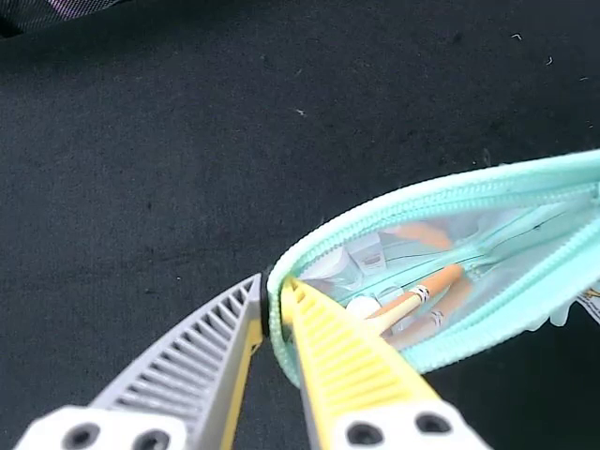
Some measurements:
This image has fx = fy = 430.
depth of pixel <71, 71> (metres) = 0.35
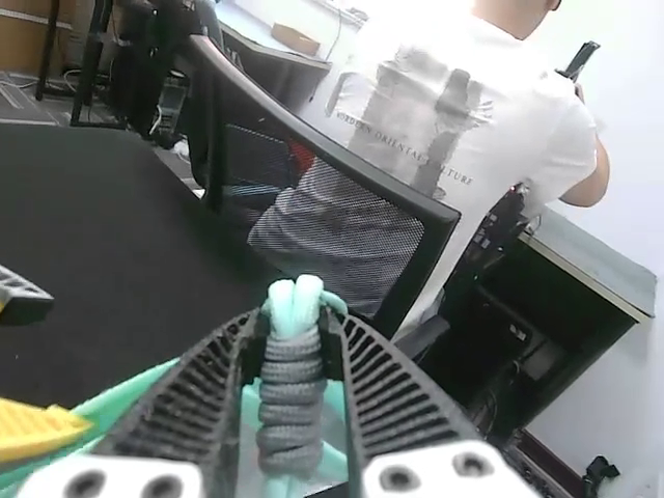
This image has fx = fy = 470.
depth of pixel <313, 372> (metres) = 0.11
